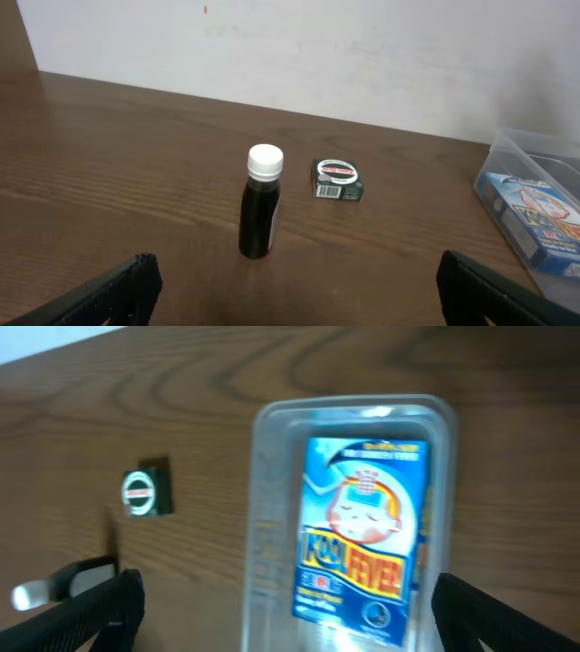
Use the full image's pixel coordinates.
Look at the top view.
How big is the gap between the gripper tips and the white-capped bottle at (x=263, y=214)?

Distance is 17.1 centimeters.

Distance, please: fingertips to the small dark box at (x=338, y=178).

29.8 centimeters from the fingertips.

